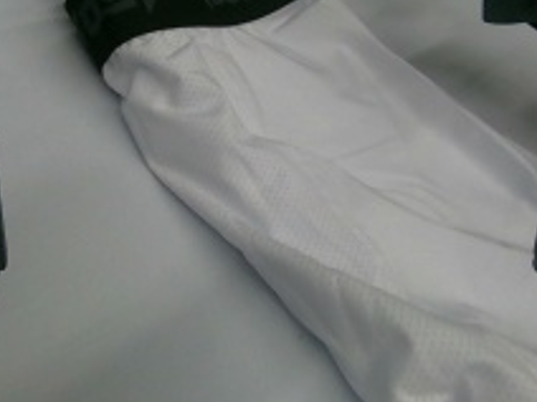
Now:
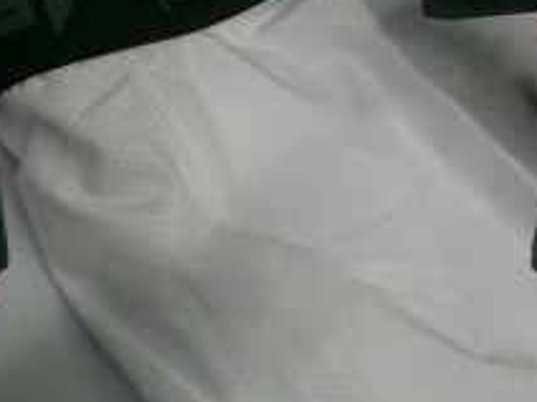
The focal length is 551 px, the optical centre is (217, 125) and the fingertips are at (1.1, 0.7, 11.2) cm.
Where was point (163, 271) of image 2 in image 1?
[222, 149]
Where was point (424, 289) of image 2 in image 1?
[403, 189]
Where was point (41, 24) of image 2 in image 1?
[139, 6]
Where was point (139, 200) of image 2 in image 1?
[205, 109]
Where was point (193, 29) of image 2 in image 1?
[229, 23]
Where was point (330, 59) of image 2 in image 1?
[328, 47]
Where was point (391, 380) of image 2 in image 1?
[379, 229]
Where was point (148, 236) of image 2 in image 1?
[211, 128]
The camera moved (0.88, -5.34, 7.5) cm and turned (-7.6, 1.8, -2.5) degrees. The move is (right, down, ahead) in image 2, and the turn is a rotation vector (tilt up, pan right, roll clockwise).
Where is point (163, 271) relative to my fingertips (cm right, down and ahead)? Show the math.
In image 1: (222, 149)
Lens distortion: small
Corrected for the turn = (222, 149) rotated by (7.6, -1.8, 2.5) degrees = (205, 76)
Parallax in y = 76 − 271 = -195 px
Pixels from centre = 76 − 125 = -49 px
Depth = (focal length × move down − pixels from centre × move ahead) / parallax = (551 × (-5.34) − (-49) × 7.5) / (-195) = (-2942.34 − (-367.5)) / (-195) = -2574.84 / (-195) = 13.2 cm
Right of the camera = (x − centre x) × depth / focal length = (163 − 217) × 13.2 / 551 = -1.3 cm
Down from the camera = (y − centre y) × depth / focal length = (271 − 125) × 13.2 / 551 = 3.5 cm
From the fingertips = (right, down, depth) − fingertips = (-1.3, 3.5, 13.2) − (1.1, 0.7, 11.2) = (-2.4, 2.8, 2.0) cm
Between the fingers? no
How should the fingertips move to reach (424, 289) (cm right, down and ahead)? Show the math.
In image 1: (403, 189)
Lens distortion: small
Corrected for the turn = (403, 189) rotated by (7.6, -1.8, 2.5) degrees = (381, 123)
Parallax in y = 123 − 289 = -166 px
Pixels from centre = 123 − 125 = -2 px
Depth = (focal length × move down − pixels from centre × move ahead) / parallax = (551 × (-5.34) − (-2) × 7.5) / (-166) = (-2942.34 − (-15)) / (-166) = -2927.34 / (-166) = 17.6 cm
Right of the camera = (x − centre x) × depth / focal length = (424 − 217) × 17.6 / 551 = 6.6 cm
Down from the camera = (y − centre y) × depth / focal length = (289 − 125) × 17.6 / 551 = 5.2 cm
From the fingertips = (right, down, depth) − fingertips = (6.6, 5.2, 17.6) − (1.1, 0.7, 11.2) = (5.5, 4.5, 6.4) cm
Between the fingers? no
